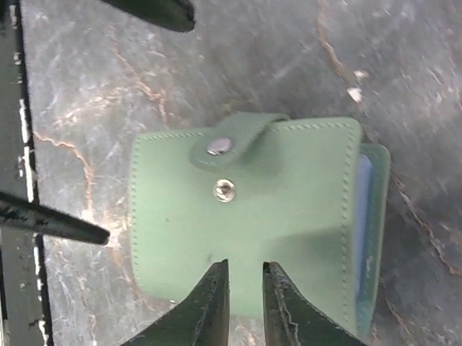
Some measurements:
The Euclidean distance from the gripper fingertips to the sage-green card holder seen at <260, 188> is 35 millimeters.
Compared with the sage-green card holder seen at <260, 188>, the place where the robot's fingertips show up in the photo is lower.
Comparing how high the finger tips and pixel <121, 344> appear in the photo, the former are higher.
